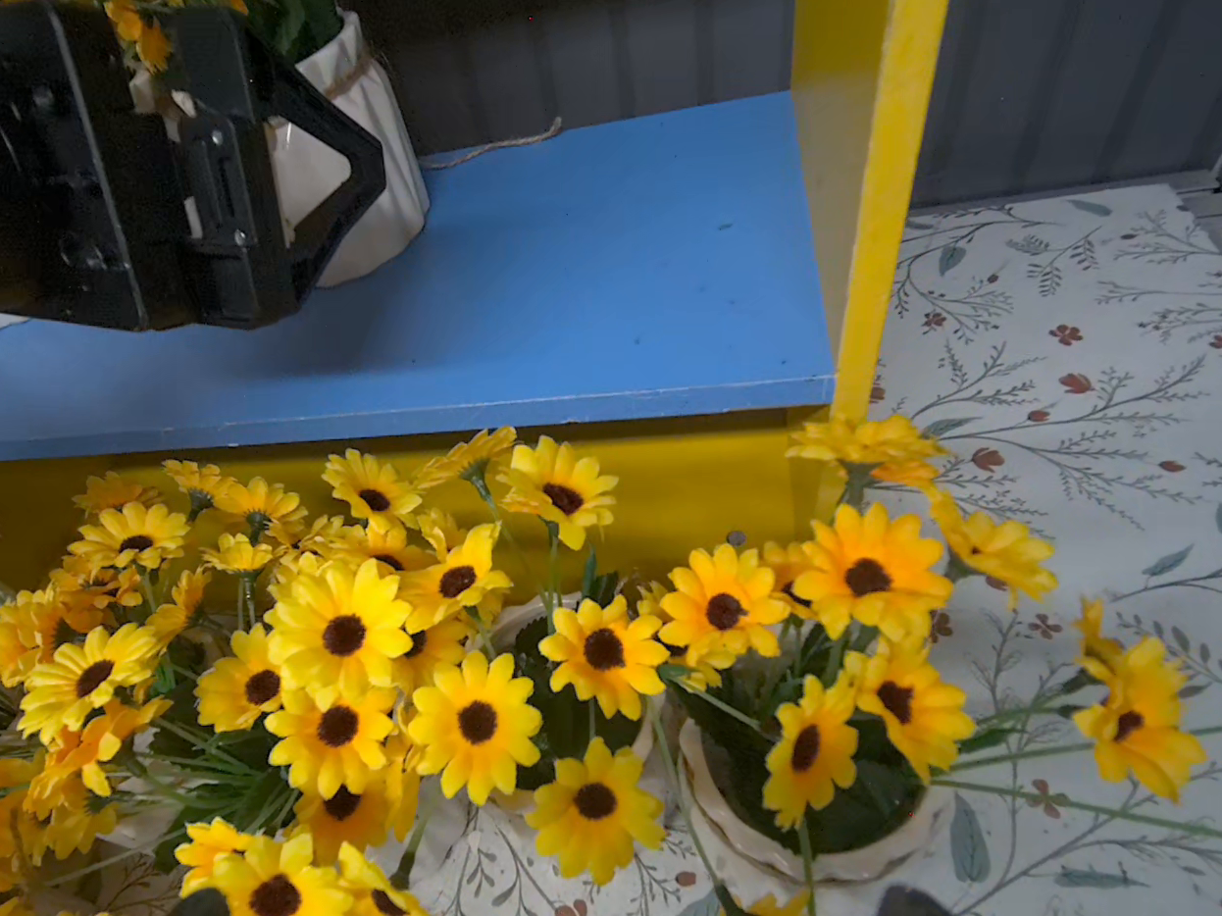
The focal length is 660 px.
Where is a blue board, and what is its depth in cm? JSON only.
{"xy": [602, 284], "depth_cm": 27.8}
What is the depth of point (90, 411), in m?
0.308
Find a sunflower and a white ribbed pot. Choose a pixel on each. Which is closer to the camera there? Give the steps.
Sunflower: pixel (870, 579), depth ≈ 17.5 cm
White ribbed pot: pixel (347, 72), depth ≈ 28.5 cm
Depths: 17.5 < 28.5
Closer: sunflower
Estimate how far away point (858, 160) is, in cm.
17.6
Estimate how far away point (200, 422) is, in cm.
28.4
